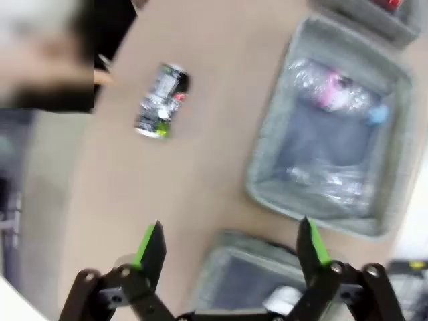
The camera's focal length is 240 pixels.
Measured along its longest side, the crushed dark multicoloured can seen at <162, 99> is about 11.2 centimeters.
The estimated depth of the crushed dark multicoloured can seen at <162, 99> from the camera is 34.2 centimeters.
